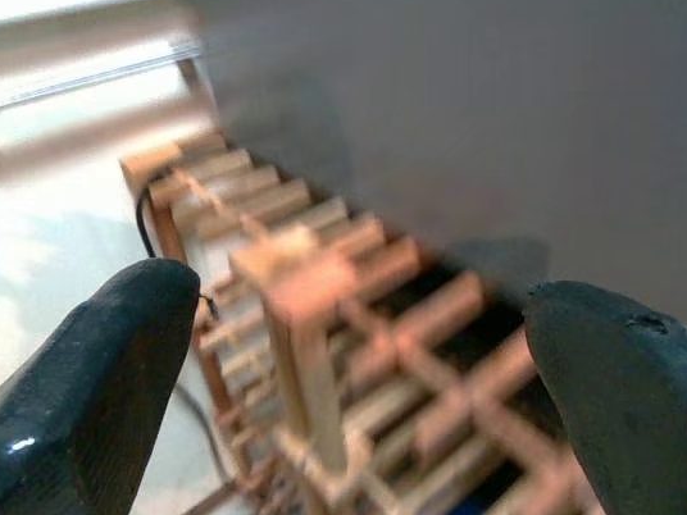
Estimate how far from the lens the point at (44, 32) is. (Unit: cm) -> 37.1
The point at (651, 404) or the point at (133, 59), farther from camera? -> point at (133, 59)
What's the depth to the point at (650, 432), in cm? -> 7.1
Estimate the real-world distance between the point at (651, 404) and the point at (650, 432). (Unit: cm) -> 0.4
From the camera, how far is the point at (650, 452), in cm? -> 7.1
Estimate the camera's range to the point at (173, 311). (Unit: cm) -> 8.6
